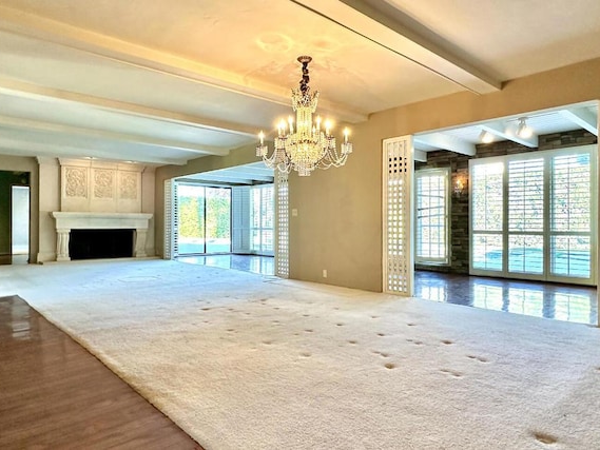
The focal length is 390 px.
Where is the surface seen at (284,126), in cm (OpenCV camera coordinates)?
(-18, -112, 452)

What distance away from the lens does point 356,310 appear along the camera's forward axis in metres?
4.79

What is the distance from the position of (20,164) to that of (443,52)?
422 inches

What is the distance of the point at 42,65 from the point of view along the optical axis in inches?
165

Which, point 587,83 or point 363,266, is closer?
point 587,83

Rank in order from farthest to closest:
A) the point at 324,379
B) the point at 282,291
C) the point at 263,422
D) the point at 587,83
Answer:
1. the point at 282,291
2. the point at 587,83
3. the point at 324,379
4. the point at 263,422

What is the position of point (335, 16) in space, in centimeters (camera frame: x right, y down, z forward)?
(26, -155, 295)

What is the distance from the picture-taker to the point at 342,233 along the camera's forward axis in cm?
664

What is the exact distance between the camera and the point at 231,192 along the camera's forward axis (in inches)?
570

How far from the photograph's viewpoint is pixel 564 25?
3.49 metres

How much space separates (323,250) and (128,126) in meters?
4.19

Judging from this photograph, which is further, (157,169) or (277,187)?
(157,169)

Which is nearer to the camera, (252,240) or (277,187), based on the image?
(277,187)

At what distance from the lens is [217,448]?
5.98ft

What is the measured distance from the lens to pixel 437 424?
6.83ft

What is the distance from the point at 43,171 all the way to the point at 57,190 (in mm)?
586

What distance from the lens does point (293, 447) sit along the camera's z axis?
1.84m

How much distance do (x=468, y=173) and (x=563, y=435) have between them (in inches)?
294

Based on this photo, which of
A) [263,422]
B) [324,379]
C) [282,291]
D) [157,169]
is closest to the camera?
[263,422]

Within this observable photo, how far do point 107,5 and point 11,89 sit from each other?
8.37ft

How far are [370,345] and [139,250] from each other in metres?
9.99

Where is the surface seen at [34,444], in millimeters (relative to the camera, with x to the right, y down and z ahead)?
(-1243, 1025, 1808)

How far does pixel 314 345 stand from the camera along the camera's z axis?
341cm
